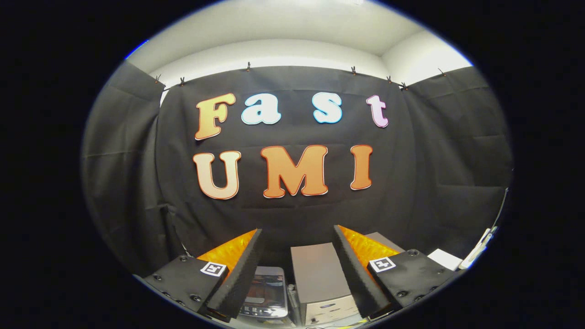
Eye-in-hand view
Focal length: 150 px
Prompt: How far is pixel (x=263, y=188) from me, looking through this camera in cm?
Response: approximately 87.8 cm

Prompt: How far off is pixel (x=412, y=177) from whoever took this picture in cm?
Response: approximately 105.7 cm

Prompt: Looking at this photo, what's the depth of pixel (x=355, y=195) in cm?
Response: approximately 96.7 cm

